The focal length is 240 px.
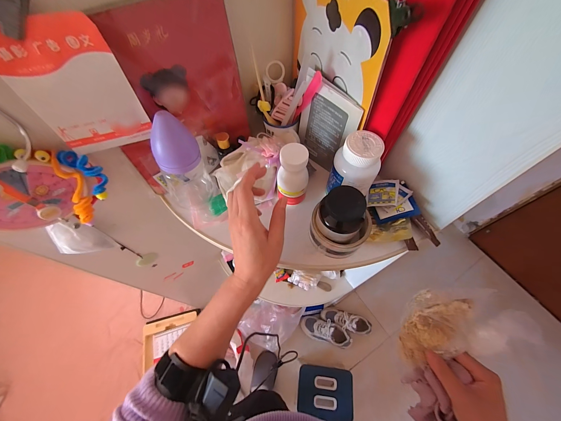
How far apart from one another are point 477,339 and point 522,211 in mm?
1413

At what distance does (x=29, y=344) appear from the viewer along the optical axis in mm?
1319

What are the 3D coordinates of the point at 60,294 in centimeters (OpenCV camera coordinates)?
(-135.0, 51.6, 145.6)

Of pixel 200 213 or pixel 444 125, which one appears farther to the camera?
pixel 200 213

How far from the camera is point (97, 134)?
11.89 inches

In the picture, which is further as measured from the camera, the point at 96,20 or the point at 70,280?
the point at 70,280

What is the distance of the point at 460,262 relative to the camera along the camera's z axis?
4.857 feet

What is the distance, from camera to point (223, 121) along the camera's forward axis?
0.39 metres

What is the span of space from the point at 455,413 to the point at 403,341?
9.2 centimetres

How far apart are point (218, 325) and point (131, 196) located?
0.46 m

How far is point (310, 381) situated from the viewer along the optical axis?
1045mm

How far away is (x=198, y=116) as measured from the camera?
0.36m

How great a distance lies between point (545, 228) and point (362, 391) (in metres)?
1.25

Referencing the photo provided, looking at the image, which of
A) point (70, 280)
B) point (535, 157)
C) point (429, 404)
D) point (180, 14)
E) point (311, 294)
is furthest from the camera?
point (70, 280)

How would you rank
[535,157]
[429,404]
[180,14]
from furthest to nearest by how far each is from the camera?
[429,404] → [180,14] → [535,157]

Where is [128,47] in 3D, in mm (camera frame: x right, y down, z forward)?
(-168, -180, 262)

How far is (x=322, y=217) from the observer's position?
12.57 inches

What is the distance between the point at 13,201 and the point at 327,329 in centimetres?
124.5

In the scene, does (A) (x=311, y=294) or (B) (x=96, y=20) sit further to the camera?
(A) (x=311, y=294)

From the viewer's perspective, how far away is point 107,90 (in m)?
0.27

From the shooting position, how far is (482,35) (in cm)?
22.3

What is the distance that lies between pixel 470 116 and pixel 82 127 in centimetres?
45.3

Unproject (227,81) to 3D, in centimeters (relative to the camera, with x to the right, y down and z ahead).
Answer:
(-7.7, -18.9, 34.8)
